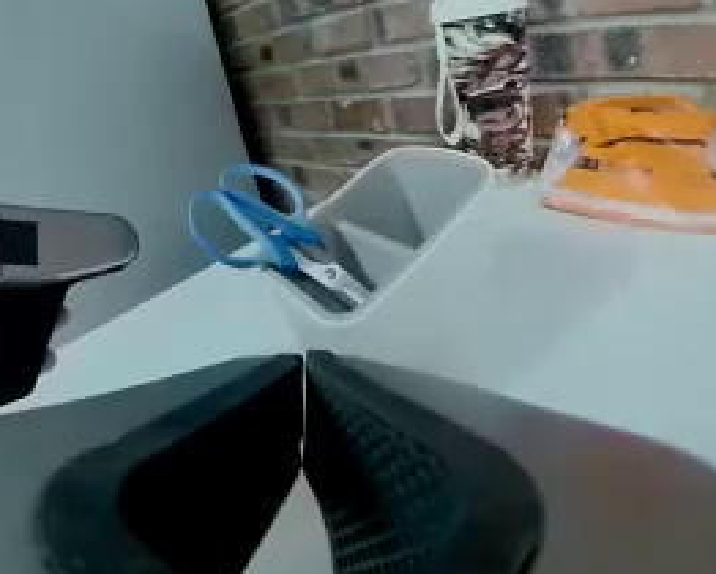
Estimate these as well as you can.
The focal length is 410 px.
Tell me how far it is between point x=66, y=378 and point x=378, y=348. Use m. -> Roughly 0.233m.
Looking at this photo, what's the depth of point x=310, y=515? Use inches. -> Roughly 7.2in.
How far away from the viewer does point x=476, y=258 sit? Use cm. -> Roughly 22.7cm.
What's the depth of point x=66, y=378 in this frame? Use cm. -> Roughly 27.0cm.
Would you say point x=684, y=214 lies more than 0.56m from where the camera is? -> No.
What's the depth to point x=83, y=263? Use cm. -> Roughly 16.5cm.
